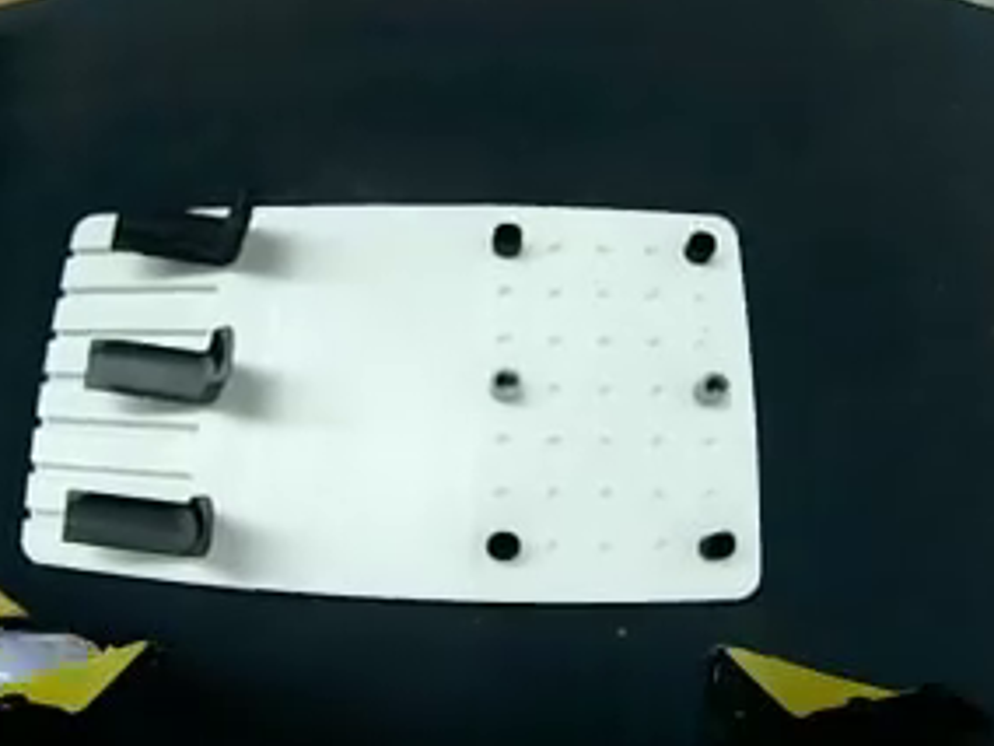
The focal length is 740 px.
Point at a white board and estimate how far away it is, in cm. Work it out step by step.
Pixel: (358, 460)
Opposite edges: (392, 208), (392, 597)
Size in pixels = 597 - 208 = 389 px
Real size: about 15.8 cm
Distance from the camera = focal length * real size / size in pixels = 740 * 15.8 / 389 = 30.1 cm
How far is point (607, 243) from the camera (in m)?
0.296
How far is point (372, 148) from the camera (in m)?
0.325
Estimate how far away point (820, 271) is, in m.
0.297
